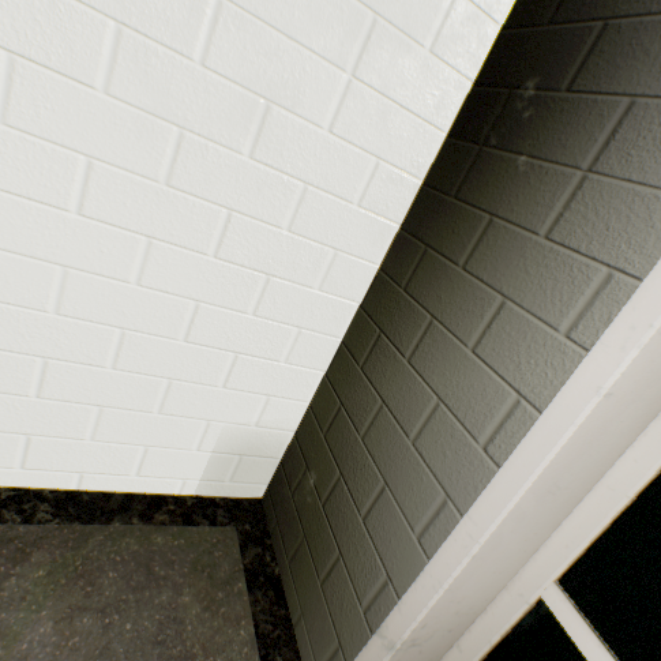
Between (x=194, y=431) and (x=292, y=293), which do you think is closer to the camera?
(x=292, y=293)

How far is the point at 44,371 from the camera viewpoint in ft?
4.75

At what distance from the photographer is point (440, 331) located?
4.28 feet

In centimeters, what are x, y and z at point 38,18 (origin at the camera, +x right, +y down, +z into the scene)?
(-68, -73, 104)

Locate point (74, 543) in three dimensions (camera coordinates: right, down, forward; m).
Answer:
(-0.91, 0.76, 1.53)

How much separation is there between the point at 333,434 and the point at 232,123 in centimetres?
112

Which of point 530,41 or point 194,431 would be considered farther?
point 194,431

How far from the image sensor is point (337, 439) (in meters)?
1.65

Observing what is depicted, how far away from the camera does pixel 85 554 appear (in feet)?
4.97

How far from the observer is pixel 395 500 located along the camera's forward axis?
130cm

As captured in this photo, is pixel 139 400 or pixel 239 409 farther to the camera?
pixel 239 409

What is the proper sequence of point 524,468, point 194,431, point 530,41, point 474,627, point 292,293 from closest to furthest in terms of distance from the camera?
point 524,468 < point 474,627 < point 530,41 < point 292,293 < point 194,431

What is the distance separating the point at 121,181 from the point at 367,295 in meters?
0.91

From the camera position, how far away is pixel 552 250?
41.1 inches

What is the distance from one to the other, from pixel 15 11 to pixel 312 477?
5.39 ft

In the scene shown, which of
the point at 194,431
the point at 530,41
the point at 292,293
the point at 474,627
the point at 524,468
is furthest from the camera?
the point at 194,431

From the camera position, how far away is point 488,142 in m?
1.32

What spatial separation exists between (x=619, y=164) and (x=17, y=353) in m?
1.74

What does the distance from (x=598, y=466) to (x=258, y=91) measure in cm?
130

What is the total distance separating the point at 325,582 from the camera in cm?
150

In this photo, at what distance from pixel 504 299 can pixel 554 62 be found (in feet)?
2.13

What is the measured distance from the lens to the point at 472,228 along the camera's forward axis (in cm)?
129

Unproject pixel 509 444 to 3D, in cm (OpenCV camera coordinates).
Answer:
(42, 27, 102)
